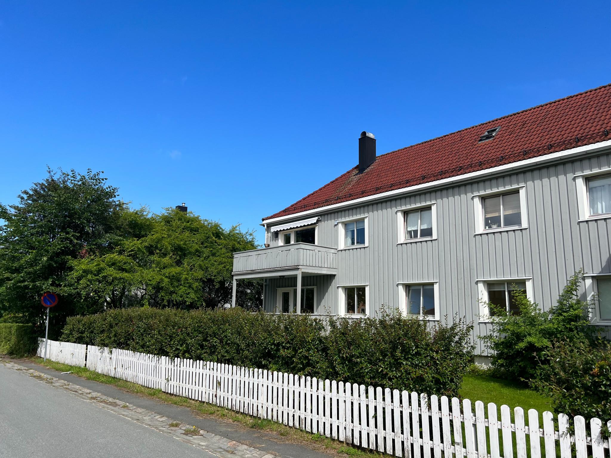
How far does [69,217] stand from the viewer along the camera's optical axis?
23.2 meters

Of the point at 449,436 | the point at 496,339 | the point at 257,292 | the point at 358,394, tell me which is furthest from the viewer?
the point at 257,292

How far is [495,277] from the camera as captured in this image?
45.2ft

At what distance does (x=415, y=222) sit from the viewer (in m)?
16.6

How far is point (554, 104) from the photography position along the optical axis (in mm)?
16016

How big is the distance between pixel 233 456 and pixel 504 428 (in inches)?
151

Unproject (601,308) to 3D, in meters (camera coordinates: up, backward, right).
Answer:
(-2.12, -11.49, 7.89)

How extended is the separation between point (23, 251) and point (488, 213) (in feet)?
71.6

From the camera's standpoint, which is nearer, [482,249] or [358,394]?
[358,394]

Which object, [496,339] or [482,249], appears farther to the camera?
[482,249]

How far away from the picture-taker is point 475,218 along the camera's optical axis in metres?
14.5

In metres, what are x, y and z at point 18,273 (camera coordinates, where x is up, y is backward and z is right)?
(-2.21, -21.31, -14.18)

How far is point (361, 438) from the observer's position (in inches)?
259

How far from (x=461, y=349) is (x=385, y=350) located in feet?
3.86

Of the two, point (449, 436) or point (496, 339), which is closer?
point (449, 436)

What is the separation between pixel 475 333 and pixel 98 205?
2031cm

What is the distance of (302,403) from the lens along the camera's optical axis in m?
7.48

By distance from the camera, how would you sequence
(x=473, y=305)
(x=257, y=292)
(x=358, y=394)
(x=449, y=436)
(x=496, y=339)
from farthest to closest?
(x=257, y=292) → (x=473, y=305) → (x=496, y=339) → (x=358, y=394) → (x=449, y=436)

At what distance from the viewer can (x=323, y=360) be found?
757 cm

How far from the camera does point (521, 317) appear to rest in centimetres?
1170

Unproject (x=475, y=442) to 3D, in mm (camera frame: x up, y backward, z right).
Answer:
(-2793, -5633, 2216)

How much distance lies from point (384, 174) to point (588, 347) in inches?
589

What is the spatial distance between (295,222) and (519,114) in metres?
11.1
